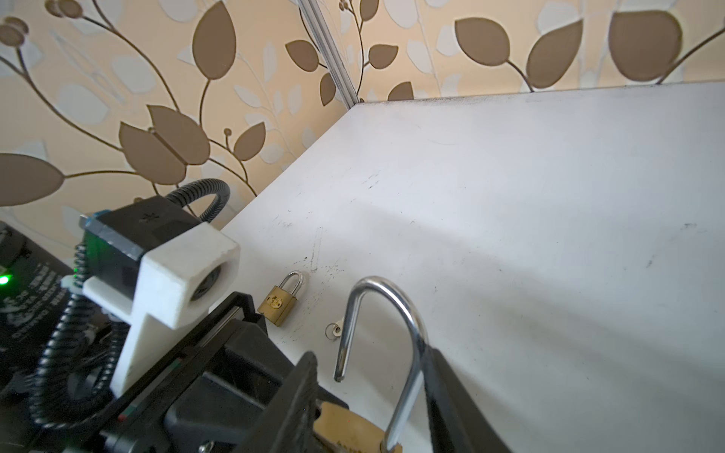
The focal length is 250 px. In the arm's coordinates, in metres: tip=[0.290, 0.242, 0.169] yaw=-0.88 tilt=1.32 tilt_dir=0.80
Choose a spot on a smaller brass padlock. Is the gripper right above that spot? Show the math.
Smaller brass padlock: at (278, 304)
Spot straight below the gripper: (394, 389)
Error right in the picture ≈ -0.192 m
Error up in the picture ≈ 0.146 m
Picture right, in the arm's axes = (cos(yaw), sin(yaw)) = (cos(-0.88), sin(-0.88)) = (0.637, -0.771)
Picture up, in the arm's axes = (-sin(yaw), cos(yaw)) = (0.771, 0.637)
Move = error right × picture right + error up × picture up = -0.192 × (0.637, -0.771) + 0.146 × (0.771, 0.637) = (-0.010, 0.241) m
Target = tip + move = (0.290, 0.242) + (-0.010, 0.241) = (0.280, 0.483) m
Length of the move = √((-0.010)² + 0.241²) = 0.241 m
Lined up (within 0.02 m)? 0.241 ≥ 0.02, so no
